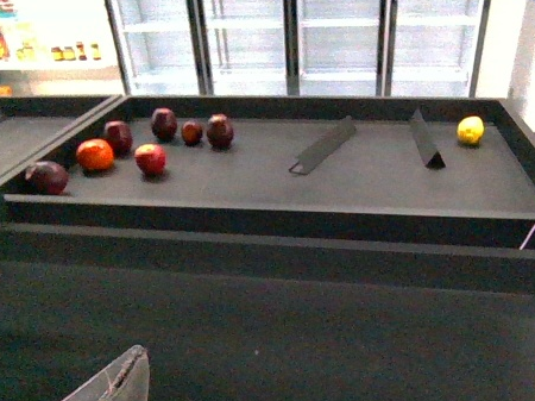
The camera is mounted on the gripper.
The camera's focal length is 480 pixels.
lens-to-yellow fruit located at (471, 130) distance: 1207 mm
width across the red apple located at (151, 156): 66 mm
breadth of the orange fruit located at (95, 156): 83 mm
